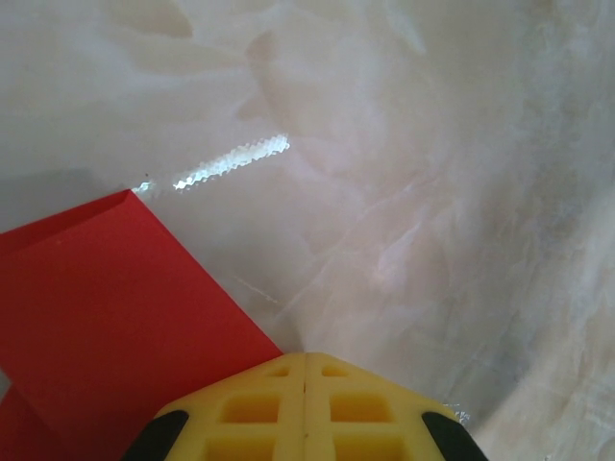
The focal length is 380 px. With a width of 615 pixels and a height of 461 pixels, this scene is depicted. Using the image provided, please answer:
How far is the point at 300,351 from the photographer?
95 millimetres

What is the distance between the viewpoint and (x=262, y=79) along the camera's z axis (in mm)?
80

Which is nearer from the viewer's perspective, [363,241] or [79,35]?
[79,35]

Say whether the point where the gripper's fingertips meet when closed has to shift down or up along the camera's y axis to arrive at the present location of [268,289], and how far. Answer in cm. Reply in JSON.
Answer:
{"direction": "up", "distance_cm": 2.1}

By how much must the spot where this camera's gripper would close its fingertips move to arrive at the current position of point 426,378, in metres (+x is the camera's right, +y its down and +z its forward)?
(0.041, 0.015, 0.033)

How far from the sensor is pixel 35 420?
0.062 metres

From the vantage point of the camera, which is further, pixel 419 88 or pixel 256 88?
pixel 419 88

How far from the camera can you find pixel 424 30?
0.107 metres

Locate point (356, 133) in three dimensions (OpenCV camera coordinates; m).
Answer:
(0.014, -0.026, 0.097)

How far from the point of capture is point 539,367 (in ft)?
0.586

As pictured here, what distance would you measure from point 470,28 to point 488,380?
0.131m

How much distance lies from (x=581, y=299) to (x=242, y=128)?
211 mm

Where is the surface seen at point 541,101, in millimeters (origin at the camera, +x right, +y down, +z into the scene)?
(97, -54, 151)

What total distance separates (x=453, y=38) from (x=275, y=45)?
0.215 feet

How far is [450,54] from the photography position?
115 millimetres

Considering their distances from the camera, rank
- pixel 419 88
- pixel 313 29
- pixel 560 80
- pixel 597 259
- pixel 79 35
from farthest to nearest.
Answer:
pixel 597 259 > pixel 560 80 > pixel 419 88 > pixel 313 29 > pixel 79 35

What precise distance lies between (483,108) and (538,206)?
5.9cm

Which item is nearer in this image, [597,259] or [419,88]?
[419,88]

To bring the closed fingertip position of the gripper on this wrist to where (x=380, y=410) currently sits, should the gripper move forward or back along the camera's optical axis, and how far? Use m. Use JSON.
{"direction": "back", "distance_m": 0.024}

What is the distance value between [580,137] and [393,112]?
0.427 feet

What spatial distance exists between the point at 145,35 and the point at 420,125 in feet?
0.252

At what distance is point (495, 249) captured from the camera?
143mm

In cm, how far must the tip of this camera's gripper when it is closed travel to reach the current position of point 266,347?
1.8

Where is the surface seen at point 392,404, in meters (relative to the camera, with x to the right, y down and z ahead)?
(0.016, 0.030, 0.066)

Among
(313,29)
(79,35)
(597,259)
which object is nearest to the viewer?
(79,35)

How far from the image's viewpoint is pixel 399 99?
0.105m

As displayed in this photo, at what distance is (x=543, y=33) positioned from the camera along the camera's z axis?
147 mm
